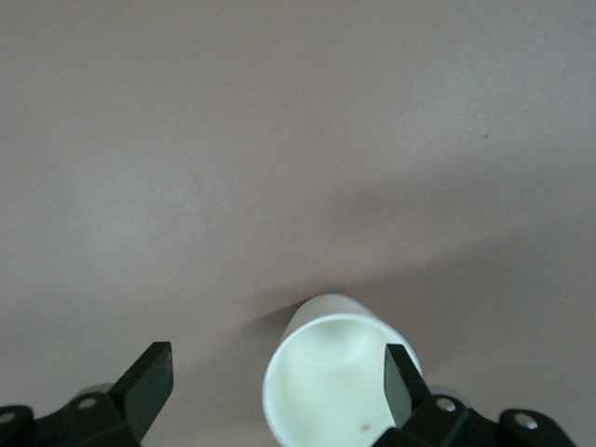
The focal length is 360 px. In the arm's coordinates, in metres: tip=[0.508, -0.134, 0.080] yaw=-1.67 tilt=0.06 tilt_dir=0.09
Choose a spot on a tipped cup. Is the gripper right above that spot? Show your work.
Tipped cup: pixel (327, 382)
Spot straight below the gripper: (280, 354)
Offset right in the picture ~ 0.025 m
Offset up in the picture ~ -0.043 m
Picture right, in the arm's axes = (cos(yaw), sin(yaw)) = (cos(-1.67), sin(-1.67)) = (-0.099, -0.995)
Picture up, in the arm's axes = (-sin(yaw), cos(yaw)) = (0.995, -0.099)
Move = offset right * picture right + offset up * picture up = 0.025 * (-0.099, -0.995) + (-0.043) * (0.995, -0.099) = (-0.045, -0.021) m
Target = tip + move = (0.508, -0.134) + (-0.045, -0.021) = (0.463, -0.155) m
Distance to move = sqrt((-0.045)**2 + (-0.021)**2) = 0.050 m
Lined up (within 0.02 m)? 0.050 >= 0.02, so no
